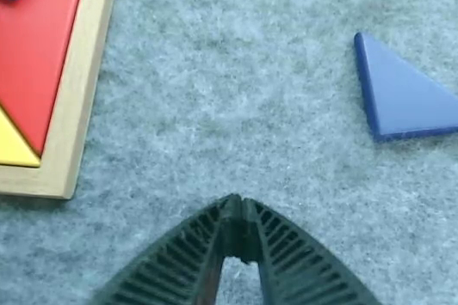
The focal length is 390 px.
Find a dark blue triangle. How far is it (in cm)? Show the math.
Position in the image: (407, 94)
Edge pixels: (381, 141), (426, 77)
Size in pixels = sqrt((426 - 381)**2 + (141 - 77)**2) = 78 px
Physical size ~ 3.3 cm
Distance from the camera = focal length * physical size / size in pixels = 390 * 3.3 / 78 = 16.5 cm
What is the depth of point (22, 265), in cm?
13.6
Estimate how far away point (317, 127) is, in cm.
15.8
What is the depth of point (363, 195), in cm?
15.2
